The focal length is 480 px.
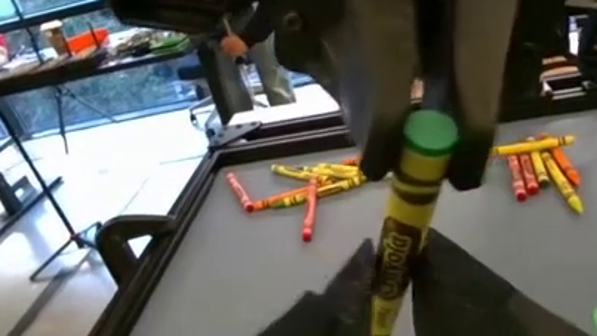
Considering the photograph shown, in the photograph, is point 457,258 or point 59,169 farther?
point 59,169

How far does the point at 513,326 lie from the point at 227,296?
1.131 ft

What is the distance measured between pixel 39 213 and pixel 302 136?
2512 millimetres

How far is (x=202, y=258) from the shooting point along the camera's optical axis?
17.25 inches

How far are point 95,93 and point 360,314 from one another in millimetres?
3767

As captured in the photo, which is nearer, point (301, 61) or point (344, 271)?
point (344, 271)

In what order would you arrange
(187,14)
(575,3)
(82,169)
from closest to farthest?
(575,3), (187,14), (82,169)

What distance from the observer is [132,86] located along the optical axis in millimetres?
3465

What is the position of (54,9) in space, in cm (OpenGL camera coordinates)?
(-159.9, 104.1, -325.3)

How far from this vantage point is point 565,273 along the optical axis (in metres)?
0.32

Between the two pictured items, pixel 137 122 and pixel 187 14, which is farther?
pixel 137 122

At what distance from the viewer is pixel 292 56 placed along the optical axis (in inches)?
5.24

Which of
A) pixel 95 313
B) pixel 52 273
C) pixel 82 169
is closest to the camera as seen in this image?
pixel 95 313

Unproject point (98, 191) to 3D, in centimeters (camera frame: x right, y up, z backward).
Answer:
(-110.8, -13.3, -274.6)

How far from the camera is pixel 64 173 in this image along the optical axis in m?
3.12

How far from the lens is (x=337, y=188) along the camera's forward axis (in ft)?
1.56

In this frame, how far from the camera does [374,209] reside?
0.44 m

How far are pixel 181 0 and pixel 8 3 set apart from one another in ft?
12.28

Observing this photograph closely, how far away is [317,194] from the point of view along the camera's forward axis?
1.561ft

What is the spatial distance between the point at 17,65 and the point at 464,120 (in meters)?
2.34

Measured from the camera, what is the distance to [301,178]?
1.685 ft

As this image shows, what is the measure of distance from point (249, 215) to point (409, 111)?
415 millimetres

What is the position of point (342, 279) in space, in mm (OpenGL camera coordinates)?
(7, -18, -79)
